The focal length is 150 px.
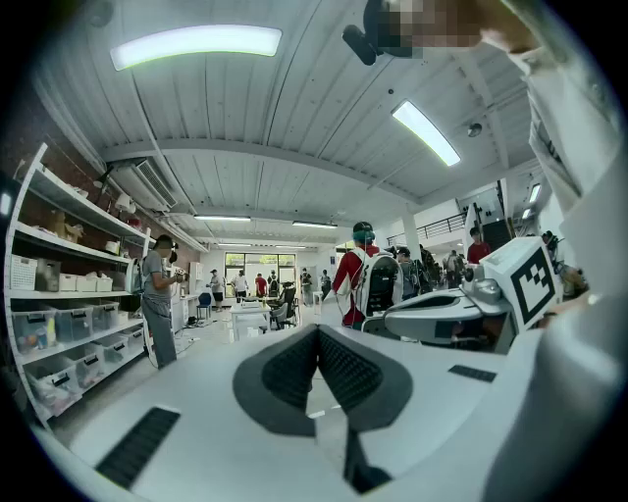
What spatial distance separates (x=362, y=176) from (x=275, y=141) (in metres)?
1.428

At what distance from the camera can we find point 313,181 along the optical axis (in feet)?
8.098

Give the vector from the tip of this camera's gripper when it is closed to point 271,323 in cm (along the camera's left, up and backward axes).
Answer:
(67.9, -109.7, -207.8)

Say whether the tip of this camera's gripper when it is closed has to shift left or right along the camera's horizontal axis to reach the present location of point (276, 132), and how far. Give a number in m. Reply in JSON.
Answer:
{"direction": "left", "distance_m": 0.450}

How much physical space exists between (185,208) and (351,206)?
3874 millimetres

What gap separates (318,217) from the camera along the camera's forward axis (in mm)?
3957

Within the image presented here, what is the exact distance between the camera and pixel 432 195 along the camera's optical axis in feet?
8.565

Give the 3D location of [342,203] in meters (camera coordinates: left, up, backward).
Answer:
(-0.679, 1.105, -3.239)

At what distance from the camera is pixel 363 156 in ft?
6.146

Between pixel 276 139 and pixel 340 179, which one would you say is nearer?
pixel 276 139

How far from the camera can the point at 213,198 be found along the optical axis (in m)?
2.681

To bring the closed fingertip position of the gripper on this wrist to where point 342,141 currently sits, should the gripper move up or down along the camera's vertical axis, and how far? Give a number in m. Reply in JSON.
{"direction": "up", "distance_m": 1.480}

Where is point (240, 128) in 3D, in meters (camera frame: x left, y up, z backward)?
(0.844, 1.440, -1.326)

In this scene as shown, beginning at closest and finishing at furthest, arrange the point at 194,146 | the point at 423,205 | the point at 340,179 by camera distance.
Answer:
the point at 194,146
the point at 340,179
the point at 423,205

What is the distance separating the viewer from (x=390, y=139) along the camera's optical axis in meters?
1.525

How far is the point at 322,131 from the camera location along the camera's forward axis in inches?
58.43

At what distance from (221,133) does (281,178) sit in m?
1.179

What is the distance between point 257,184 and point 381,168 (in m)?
2.150

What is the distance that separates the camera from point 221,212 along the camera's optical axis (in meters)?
3.023

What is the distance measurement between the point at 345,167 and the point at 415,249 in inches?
98.39

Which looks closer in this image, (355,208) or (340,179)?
(340,179)

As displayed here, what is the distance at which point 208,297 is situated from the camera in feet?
13.587

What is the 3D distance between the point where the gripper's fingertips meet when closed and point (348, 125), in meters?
2.037

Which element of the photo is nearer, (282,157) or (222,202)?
(282,157)

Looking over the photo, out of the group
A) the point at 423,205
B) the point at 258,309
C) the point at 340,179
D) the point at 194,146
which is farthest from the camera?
the point at 423,205

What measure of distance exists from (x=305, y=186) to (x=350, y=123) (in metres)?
1.409

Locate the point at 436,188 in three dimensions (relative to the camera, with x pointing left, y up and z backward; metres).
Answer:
(-2.622, 1.347, -2.469)
